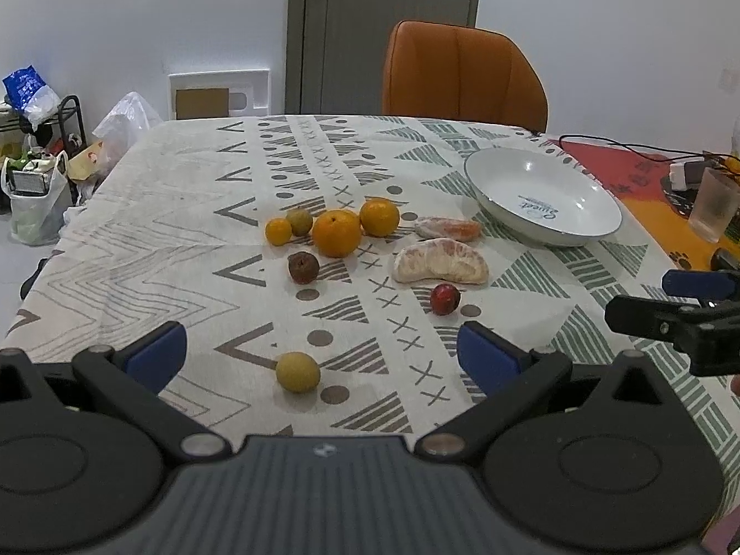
Any idea how wide the yellow-green fruit at [298, 373] is, in metres?
About 0.027 meters.
Let me know the depth of the yellow-green fruit at [298, 373]. Give it in metres.
About 0.236 meters.
Tell me the distance from the camera to the white bowl. Give it in metres.
About 0.474 meters.
